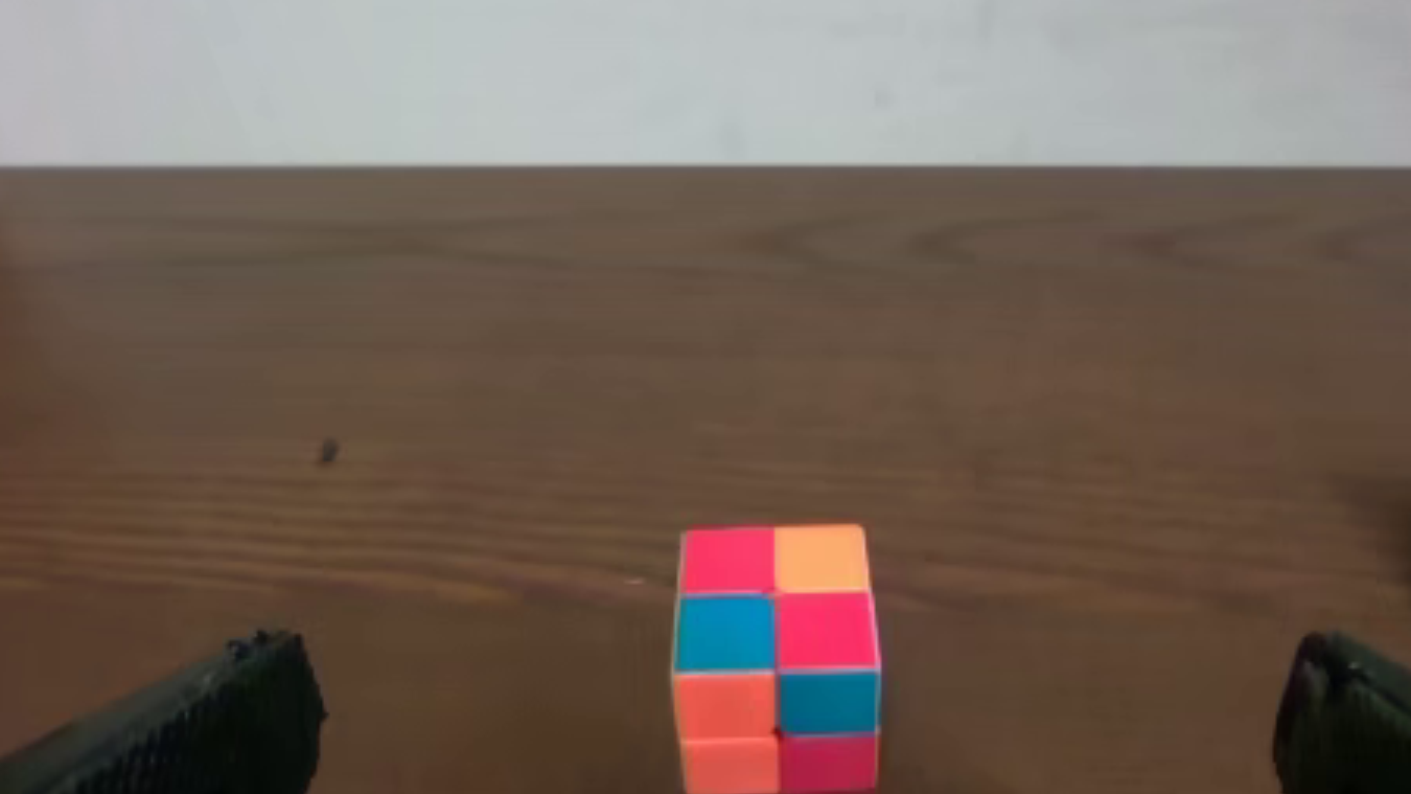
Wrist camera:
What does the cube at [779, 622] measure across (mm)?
Looks like 48 millimetres.
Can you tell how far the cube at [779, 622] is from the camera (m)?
0.250 metres from the camera.
